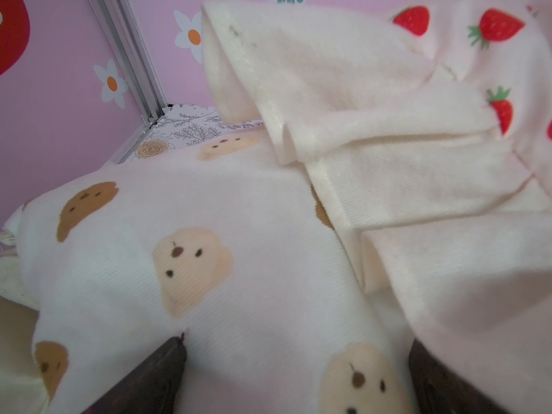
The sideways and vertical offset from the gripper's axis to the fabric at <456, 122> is 6.6 cm to the right and 7.6 cm up.
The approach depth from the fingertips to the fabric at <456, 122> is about 4.3 cm.
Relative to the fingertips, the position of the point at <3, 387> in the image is lower.
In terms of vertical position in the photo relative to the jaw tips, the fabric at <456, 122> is further up.
